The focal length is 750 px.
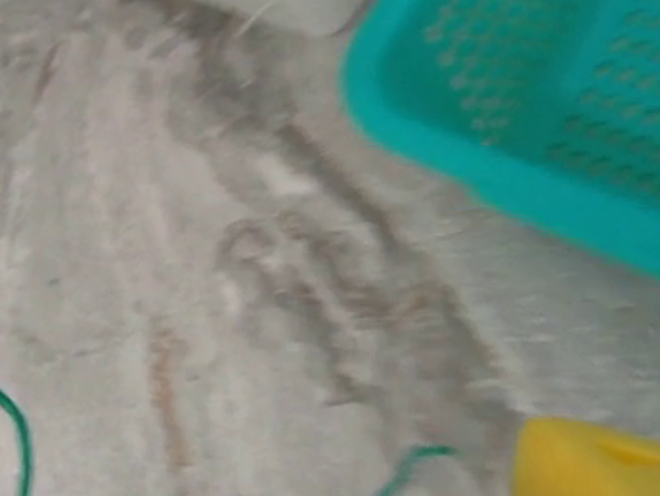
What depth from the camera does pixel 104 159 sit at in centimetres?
40.1

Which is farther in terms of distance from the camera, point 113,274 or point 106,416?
point 113,274

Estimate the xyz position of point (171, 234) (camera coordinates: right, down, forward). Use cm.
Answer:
(-8.0, -0.7, 36.9)

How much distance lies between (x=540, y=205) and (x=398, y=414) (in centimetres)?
12.5

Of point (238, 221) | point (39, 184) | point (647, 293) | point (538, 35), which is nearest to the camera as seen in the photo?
point (647, 293)

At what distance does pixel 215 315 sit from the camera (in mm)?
345

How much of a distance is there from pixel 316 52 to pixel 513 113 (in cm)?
11.5

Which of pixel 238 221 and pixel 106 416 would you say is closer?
pixel 106 416

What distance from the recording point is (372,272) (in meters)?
0.333

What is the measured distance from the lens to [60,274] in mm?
377

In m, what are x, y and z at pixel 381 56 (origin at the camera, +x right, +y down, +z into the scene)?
(0.017, -0.063, 0.248)

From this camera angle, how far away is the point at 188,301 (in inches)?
13.82

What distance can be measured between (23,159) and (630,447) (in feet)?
1.305

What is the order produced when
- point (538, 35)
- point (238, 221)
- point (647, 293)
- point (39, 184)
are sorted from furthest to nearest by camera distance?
point (39, 184) > point (238, 221) > point (538, 35) > point (647, 293)

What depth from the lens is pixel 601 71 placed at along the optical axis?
13.38 inches

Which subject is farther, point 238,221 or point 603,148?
point 238,221

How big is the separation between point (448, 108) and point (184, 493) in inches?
7.47

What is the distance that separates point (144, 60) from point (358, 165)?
0.513ft

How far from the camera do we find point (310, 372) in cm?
32.2

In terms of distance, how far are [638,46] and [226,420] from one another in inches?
9.50

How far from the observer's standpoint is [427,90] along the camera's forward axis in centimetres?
27.5

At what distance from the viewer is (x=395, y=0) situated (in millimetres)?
255

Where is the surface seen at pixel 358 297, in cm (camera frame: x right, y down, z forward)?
(1.1, 2.1, 33.0)
